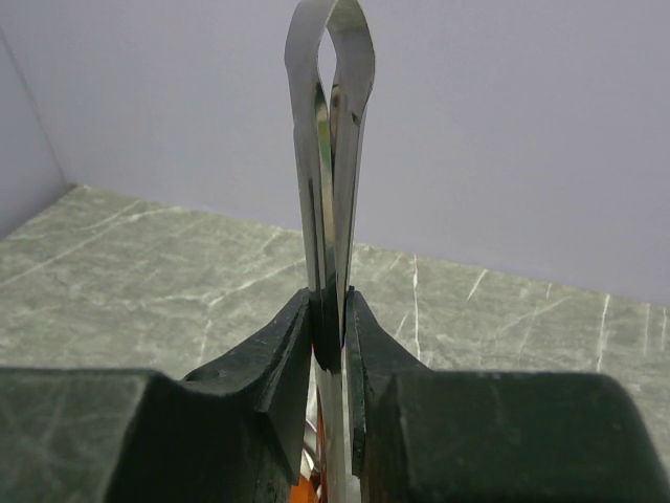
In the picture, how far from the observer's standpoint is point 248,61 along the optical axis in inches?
18.18

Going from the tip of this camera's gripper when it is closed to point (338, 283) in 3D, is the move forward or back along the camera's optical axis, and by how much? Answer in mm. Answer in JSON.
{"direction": "back", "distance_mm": 26}

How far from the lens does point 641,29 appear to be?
34.8cm

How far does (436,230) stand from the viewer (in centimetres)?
52.8

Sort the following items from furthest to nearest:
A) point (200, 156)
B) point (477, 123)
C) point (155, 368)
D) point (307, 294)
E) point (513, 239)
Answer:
point (200, 156), point (513, 239), point (477, 123), point (155, 368), point (307, 294)

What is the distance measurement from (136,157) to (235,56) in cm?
23.7

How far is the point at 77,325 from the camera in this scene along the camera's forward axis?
44.3 cm

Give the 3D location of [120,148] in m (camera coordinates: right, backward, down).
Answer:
(-0.322, -0.593, -0.146)

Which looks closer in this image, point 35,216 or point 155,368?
point 155,368

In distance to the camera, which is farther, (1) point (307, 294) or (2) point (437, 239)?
(2) point (437, 239)

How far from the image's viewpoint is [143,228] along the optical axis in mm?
572

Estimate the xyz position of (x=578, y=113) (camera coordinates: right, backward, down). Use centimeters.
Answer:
(23.3, -40.3, -13.3)

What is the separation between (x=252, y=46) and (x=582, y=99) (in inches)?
13.54

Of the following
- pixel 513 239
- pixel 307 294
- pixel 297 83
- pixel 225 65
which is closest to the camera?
pixel 297 83

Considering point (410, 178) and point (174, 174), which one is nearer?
point (410, 178)

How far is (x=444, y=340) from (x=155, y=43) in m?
0.476

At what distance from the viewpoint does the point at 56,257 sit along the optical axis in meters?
0.523

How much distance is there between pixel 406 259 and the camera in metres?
0.544

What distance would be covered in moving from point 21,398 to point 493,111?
1.502ft

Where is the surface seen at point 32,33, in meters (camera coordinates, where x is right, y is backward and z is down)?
(-0.394, -0.518, -0.274)

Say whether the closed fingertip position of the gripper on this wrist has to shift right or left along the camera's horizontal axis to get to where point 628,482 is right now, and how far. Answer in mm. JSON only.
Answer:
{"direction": "right", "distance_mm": 25}

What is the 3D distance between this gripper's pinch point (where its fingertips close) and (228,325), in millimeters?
332

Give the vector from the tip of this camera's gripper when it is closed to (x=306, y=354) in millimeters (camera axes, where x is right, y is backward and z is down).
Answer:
(-5, 32, 12)

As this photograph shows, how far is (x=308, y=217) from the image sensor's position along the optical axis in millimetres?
116

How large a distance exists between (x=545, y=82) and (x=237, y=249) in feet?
1.321

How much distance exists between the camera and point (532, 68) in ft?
1.278

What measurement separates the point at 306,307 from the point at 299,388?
2.7 centimetres
